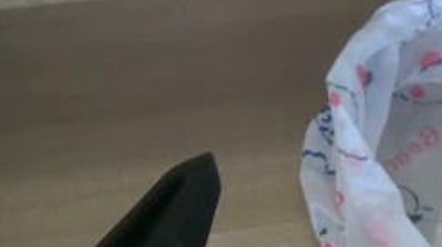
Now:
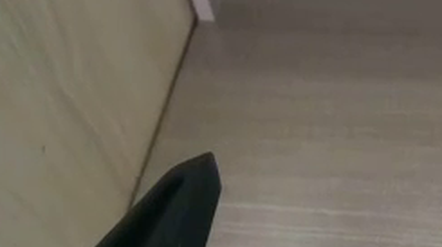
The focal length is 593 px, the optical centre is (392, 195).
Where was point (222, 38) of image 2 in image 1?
out of view
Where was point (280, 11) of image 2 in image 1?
[34, 101]
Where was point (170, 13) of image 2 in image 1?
out of view
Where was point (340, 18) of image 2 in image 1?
[103, 98]
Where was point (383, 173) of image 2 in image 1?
out of view
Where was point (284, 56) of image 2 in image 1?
[39, 155]
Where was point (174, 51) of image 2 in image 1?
out of view
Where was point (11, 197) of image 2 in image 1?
out of view
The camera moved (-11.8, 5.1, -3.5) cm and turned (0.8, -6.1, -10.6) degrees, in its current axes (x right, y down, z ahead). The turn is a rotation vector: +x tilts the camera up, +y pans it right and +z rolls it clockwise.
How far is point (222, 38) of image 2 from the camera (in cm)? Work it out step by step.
Same point in image 1: out of view, so can't triangulate
Estimated depth: about 52.0 cm
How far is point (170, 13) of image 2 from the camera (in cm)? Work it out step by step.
Same point in image 1: out of view, so can't triangulate
Estimated depth: about 47.5 cm
